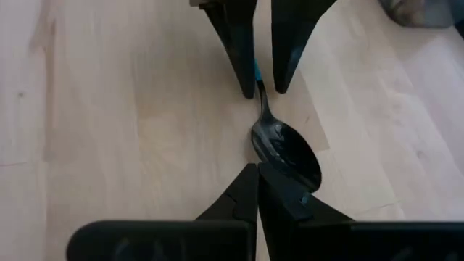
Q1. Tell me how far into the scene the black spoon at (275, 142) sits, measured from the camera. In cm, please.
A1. 15.6 centimeters.

